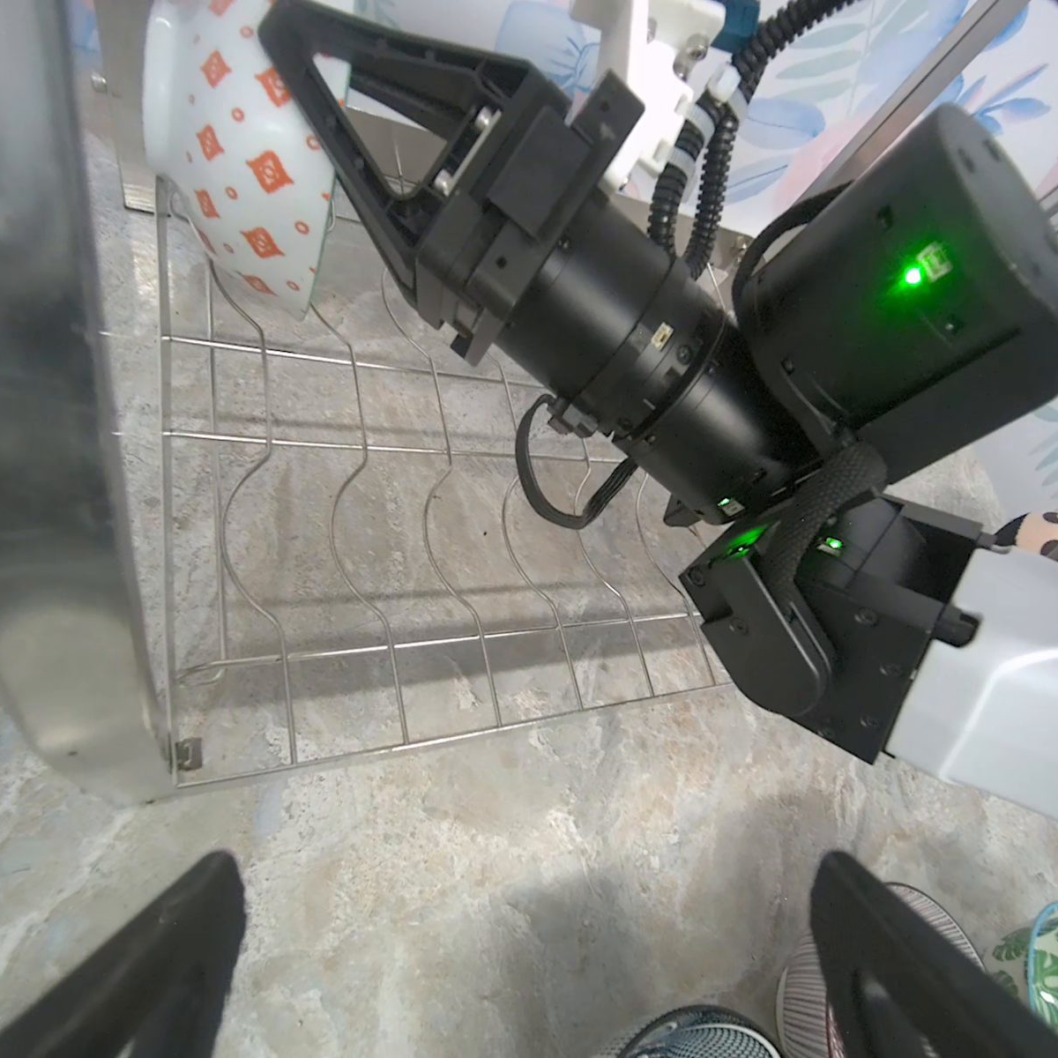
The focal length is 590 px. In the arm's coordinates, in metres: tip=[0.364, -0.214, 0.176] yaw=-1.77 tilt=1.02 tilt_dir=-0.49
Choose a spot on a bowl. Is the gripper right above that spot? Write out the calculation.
Bowl: at (242, 183)
Spot straight below the gripper: (346, 887)
Offset right in the picture ~ -0.078 m
Offset up in the picture ~ 0.184 m
Picture right, in the arm's axes = (cos(yaw), sin(yaw)) = (cos(-1.77), sin(-1.77)) = (-0.198, -0.980)
Picture up, in the arm's axes = (-sin(yaw), cos(yaw)) = (0.980, -0.198)
Move = offset right * picture right + offset up * picture up = -0.078 * (-0.198, -0.980) + 0.184 * (0.980, -0.198) = (0.196, 0.040) m
Target = tip + move = (0.364, -0.214) + (0.196, 0.040) = (0.560, -0.174) m
Distance to move = sqrt(0.196**2 + 0.040**2) = 0.200 m
Lined up (within 0.02 m)? 0.200 >= 0.02, so no
